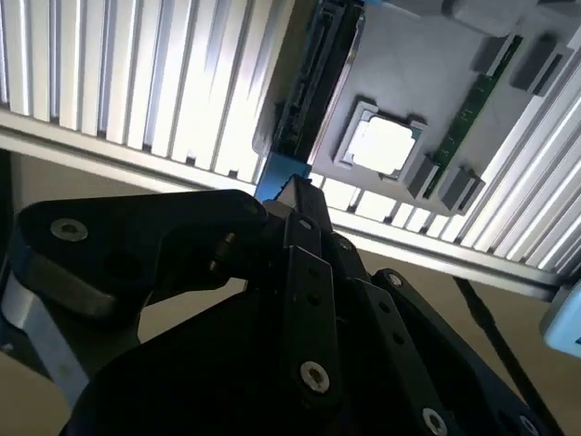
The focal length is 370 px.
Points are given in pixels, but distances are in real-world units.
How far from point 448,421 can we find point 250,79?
29.1 centimetres

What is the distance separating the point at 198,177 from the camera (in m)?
0.356

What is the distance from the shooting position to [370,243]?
0.387m

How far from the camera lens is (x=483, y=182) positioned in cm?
31.9

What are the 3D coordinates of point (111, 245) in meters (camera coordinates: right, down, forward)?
(-0.037, 0.006, 0.076)

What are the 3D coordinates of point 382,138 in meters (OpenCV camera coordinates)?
(0.078, -0.067, 0.310)

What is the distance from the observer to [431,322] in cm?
10.4

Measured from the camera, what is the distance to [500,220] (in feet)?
1.218

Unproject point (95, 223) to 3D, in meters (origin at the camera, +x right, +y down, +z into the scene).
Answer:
(-0.042, 0.001, 0.079)

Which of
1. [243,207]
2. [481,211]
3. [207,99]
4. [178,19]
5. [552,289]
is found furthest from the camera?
[552,289]

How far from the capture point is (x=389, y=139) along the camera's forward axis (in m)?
0.311

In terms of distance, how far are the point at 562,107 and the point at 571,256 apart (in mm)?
171

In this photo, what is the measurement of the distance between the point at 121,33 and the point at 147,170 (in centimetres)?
12.3

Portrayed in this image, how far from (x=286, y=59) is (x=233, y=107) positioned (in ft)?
0.202

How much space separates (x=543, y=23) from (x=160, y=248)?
1.041ft

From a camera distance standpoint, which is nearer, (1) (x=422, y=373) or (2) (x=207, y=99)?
(1) (x=422, y=373)

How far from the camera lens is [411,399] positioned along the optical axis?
2.69 inches

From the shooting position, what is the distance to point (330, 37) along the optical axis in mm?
147

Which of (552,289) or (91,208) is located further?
(552,289)

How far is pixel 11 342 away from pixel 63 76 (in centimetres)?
30.5

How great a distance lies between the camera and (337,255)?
0.384 ft

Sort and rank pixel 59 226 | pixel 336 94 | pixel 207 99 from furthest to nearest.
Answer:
pixel 207 99, pixel 336 94, pixel 59 226

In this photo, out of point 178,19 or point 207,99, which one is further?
point 207,99
